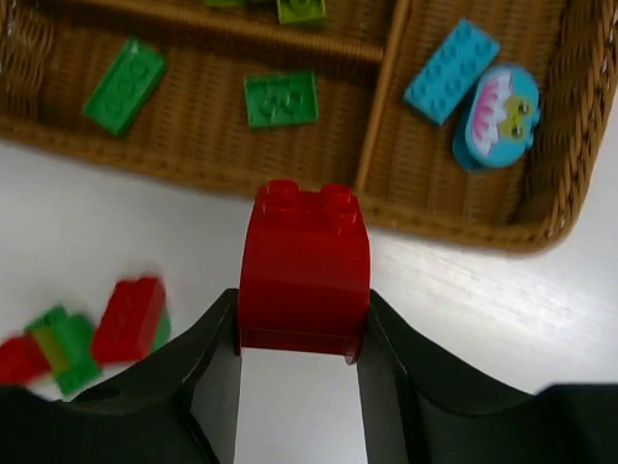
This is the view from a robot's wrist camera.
d(point (154, 149), point (147, 47)) (inches): 2.9
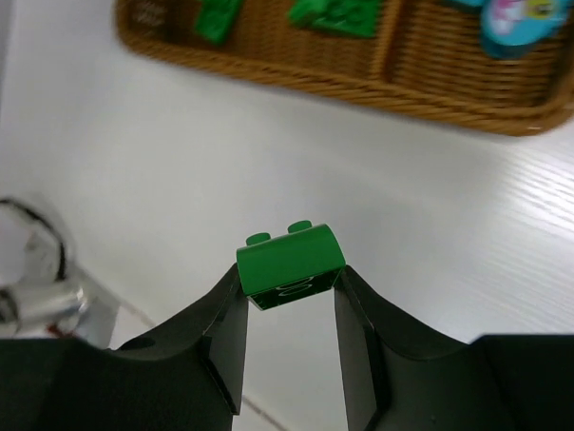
d(point (161, 142), point (422, 21)) (inches): 11.6
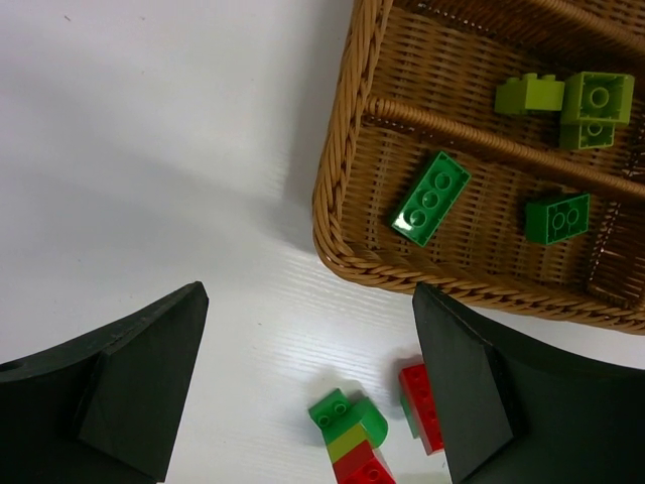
d(point (197, 56), point (98, 372)) (inches): 9.0
